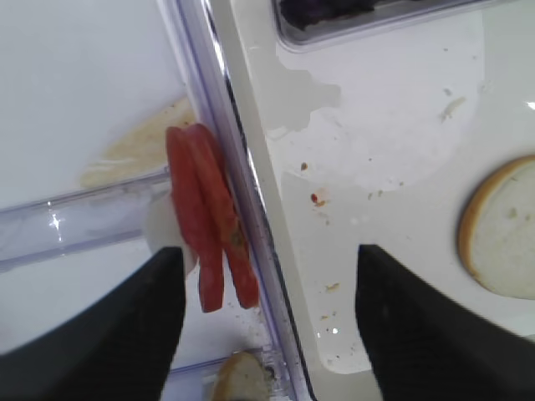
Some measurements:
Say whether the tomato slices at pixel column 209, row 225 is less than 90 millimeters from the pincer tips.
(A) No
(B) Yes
B

